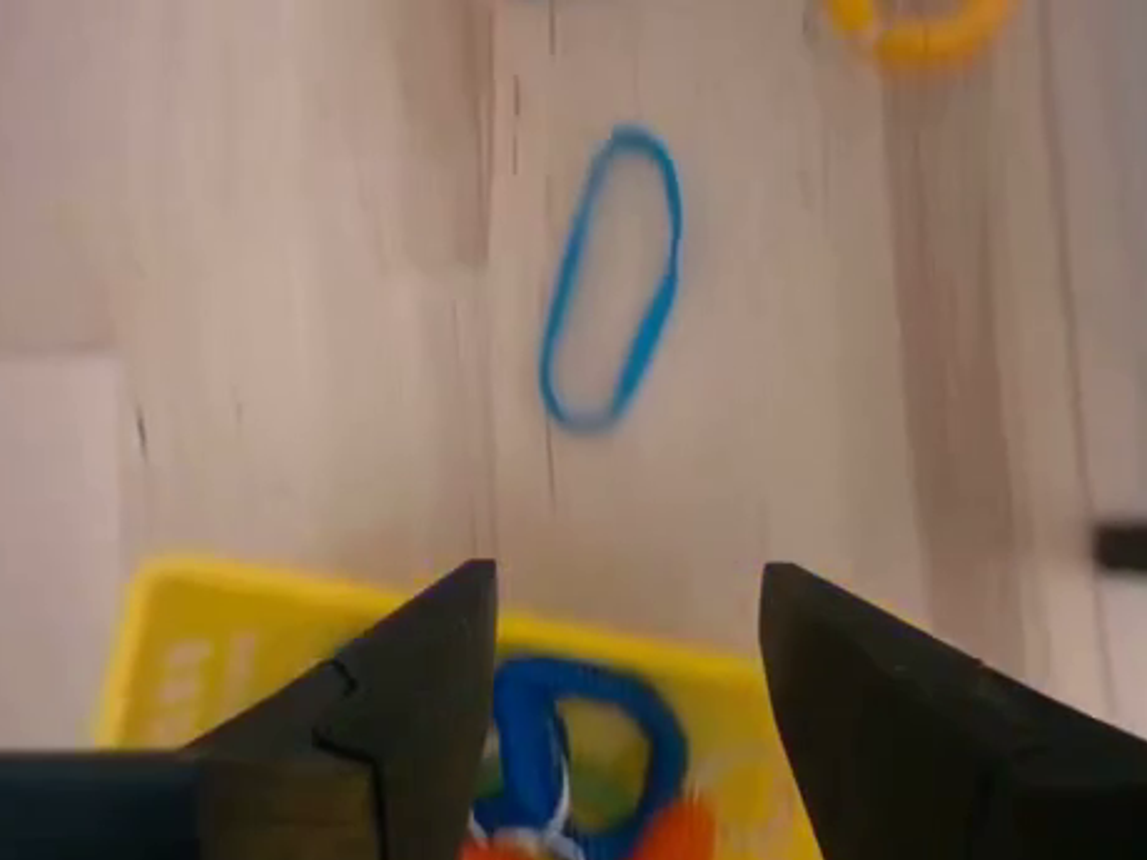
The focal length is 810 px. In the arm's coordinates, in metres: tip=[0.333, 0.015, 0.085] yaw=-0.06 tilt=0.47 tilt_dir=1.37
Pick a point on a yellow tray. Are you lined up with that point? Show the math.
Yellow tray: at (228, 674)
Where the gripper would land: (584, 564)
Gap right in the picture ~ -0.080 m
Gap up in the picture ~ -0.024 m
Picture right, in the arm's axes = (cos(yaw), sin(yaw)) = (cos(-0.06), sin(-0.06)) = (0.998, -0.060)
Picture up, in the arm's axes = (-sin(yaw), cos(yaw)) = (0.060, 0.998)
Move = gap right * picture right + gap up * picture up = -0.080 * (0.998, -0.060) + (-0.024) * (0.060, 0.998) = (-0.081, -0.019) m
Target = tip + move = (0.333, 0.015) + (-0.081, -0.019) = (0.252, -0.004) m
Length of the move = sqrt((-0.081)**2 + (-0.019)**2) = 0.083 m
Lined up (within 0.02 m)? 0.083 >= 0.02, so no
